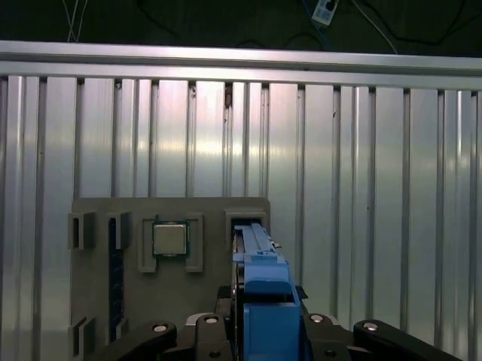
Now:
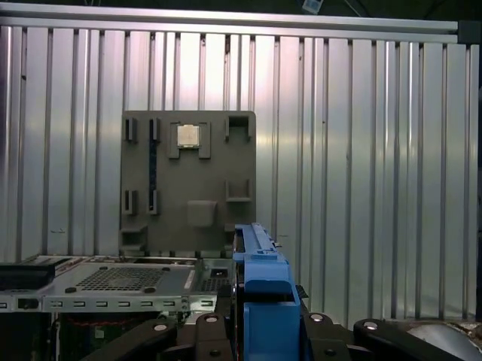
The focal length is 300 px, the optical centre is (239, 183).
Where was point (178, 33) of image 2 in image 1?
[155, 80]
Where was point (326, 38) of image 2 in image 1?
[372, 86]
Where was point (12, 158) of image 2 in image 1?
out of view
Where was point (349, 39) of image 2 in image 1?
[405, 87]
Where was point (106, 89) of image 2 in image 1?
[49, 164]
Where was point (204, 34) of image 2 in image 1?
[194, 81]
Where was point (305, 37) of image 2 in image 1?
[342, 86]
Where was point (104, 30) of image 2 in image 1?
[46, 77]
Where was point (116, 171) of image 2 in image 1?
[64, 286]
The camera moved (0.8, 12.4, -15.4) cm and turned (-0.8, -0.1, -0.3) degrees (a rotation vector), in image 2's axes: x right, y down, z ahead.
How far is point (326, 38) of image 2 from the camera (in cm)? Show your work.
In image 1: (372, 86)
Lens distortion: small
Without the rotation = (372, 86) rotated by (0.8, 0.1, 0.3) degrees = (374, 82)
Shift in x = 374 - 326 = 48 px
Pixels from centre = 374 - 239 = 135 px
Depth = (focal length * move right - pixels from centre * move ahead) / shift = (300 * 0.8 - 135 * (-15.4)) / 48 = (240 - (-2079)) / 48 = 2319 / 48 = 48.3 cm
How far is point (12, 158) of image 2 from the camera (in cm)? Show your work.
In image 1: out of view, so can't triangulate
Depth ≈ 46.3 cm
